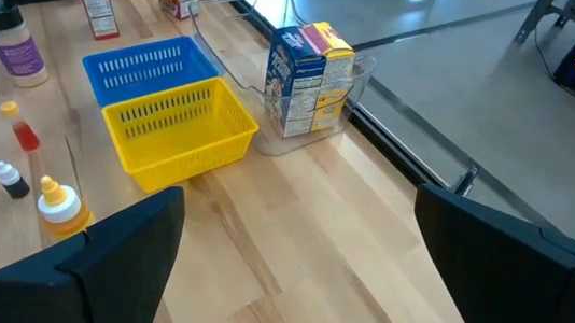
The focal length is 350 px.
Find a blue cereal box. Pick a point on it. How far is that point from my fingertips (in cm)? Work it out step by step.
Where the fingertips would meet: pixel (308, 205), depth ≈ 10.9 cm
Blue cereal box: pixel (295, 58), depth ≈ 38.7 cm
Ahead = object depth − fingertip depth = 38.7 − 10.9 = 27.8 cm
Right of the fingertips ≈ 1.2 cm
Down from the fingertips ≈ -11.5 cm
Distance = √(ahead² + right² + down²) = √(27.8² + 1.2² + (-11.5)²) = 30.1 cm
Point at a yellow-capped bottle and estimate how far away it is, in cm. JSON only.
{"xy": [68, 216], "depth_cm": 27.3}
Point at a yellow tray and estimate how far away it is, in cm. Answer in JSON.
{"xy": [183, 128], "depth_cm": 46.8}
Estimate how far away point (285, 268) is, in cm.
35.1
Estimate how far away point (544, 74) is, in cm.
232.1
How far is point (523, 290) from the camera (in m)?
0.068
